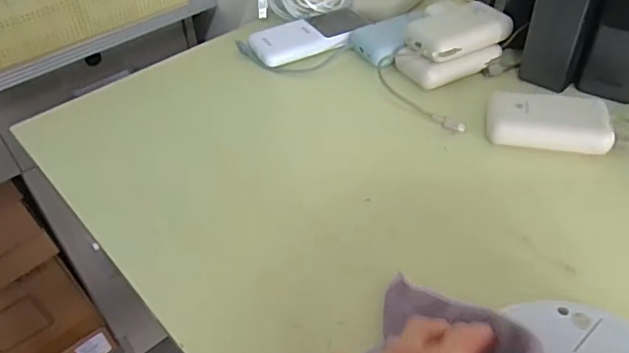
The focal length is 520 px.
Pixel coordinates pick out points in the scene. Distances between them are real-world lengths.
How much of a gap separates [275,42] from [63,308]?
0.794 meters

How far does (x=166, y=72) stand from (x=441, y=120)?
0.313 metres

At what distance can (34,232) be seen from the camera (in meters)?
0.905

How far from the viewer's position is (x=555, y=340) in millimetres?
288

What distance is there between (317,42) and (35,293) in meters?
0.778

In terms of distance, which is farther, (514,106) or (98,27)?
(98,27)

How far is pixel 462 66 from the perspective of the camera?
21.26 inches

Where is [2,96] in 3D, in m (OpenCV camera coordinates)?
(-0.412, -0.106, 0.682)

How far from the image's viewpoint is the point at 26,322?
1.034 meters

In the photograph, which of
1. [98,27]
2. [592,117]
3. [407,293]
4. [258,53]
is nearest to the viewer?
[407,293]

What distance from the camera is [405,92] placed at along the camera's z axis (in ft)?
1.800

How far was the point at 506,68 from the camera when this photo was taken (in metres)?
0.566

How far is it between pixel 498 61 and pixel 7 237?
816mm

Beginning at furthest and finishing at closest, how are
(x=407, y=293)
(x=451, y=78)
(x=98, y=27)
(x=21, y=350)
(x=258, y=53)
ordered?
(x=21, y=350) → (x=98, y=27) → (x=258, y=53) → (x=451, y=78) → (x=407, y=293)

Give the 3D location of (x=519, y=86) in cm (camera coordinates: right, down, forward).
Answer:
(21.1, -9.3, 53.4)

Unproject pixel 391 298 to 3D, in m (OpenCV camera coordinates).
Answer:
(0.052, 0.081, 0.345)

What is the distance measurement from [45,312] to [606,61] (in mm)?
1067

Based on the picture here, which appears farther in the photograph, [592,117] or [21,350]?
[21,350]

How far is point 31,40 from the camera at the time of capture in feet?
2.061

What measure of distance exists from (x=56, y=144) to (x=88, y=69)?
26.0 cm

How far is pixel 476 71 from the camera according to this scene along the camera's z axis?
552 millimetres

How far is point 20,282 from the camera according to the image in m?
0.965

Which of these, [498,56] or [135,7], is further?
[135,7]
